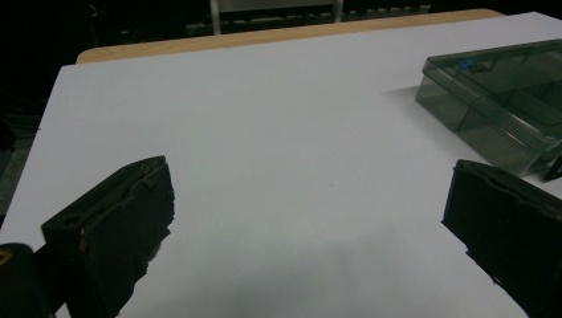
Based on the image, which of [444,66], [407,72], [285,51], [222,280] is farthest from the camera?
[285,51]

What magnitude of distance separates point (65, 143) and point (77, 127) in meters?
0.02

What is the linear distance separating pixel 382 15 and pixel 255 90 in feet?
7.63

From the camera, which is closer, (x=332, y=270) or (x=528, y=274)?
(x=528, y=274)

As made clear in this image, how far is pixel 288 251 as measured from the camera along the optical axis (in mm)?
183

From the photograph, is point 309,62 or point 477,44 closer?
point 309,62

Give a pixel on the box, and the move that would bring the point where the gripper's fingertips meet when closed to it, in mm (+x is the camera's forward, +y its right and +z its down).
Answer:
[503,93], offset (139, 187, -66)

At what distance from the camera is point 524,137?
0.21 meters

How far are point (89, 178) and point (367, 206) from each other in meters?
0.21

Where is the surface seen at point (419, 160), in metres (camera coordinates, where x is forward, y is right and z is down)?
(0.245, 0.118, 0.001)

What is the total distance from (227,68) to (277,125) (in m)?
0.13

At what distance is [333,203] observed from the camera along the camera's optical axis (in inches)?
8.29

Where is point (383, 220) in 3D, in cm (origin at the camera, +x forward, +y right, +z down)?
(20.1, 7.2, 4.3)

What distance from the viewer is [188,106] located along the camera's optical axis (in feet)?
0.96

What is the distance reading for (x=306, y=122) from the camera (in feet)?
0.91

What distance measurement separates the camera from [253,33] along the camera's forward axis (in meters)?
0.48

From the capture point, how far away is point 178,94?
1.005 feet

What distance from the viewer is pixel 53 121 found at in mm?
269
